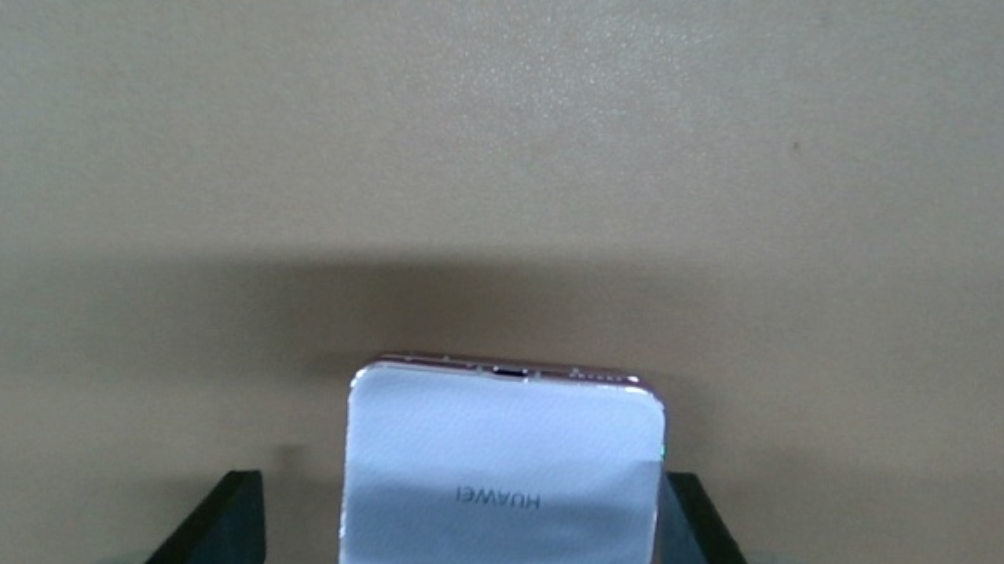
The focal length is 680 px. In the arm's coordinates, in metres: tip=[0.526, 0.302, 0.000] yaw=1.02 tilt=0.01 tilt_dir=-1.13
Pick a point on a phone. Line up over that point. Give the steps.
Phone: pixel (502, 493)
Spot straight below the gripper: (463, 487)
Offset right in the image: about 0.010 m
Offset up in the image: about 0.001 m
Image right, in the arm's axes = (cos(yaw), sin(yaw)) = (cos(1.02), sin(1.02)) = (0.523, 0.852)
Image up, in the arm's axes = (-sin(yaw), cos(yaw)) = (-0.852, 0.523)
Move = offset right * image right + offset up * image up = 0.010 * (0.523, 0.852) + 0.001 * (-0.852, 0.523) = (0.004, 0.009) m
Target = tip + move = (0.526, 0.302) + (0.004, 0.009) = (0.530, 0.311) m
Distance to move = sqrt(0.004^2 + 0.009^2) = 0.010 m
Already lined up (within 0.02 m)? 0.010 < 0.02, so yes
